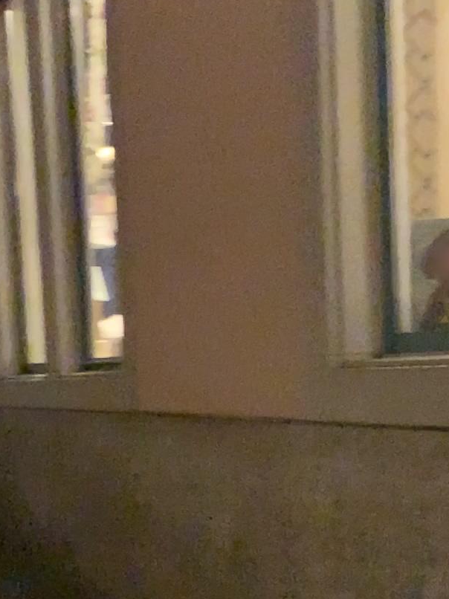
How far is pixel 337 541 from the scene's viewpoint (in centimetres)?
302

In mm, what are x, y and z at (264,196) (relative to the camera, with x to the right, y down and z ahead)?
(116, -294, 3474)

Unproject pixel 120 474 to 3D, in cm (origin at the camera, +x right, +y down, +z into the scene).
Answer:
(-40, 66, 444)

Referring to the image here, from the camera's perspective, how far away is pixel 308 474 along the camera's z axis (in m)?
3.18

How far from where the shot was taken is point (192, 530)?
387 centimetres

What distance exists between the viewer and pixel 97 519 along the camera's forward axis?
4670 millimetres

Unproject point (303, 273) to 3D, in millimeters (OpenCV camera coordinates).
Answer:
(213, -67, 3214)

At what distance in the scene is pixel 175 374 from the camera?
406 cm

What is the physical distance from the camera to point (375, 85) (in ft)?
10.5

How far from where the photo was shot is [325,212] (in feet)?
10.4

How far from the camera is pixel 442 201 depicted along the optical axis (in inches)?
127

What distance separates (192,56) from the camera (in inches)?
154
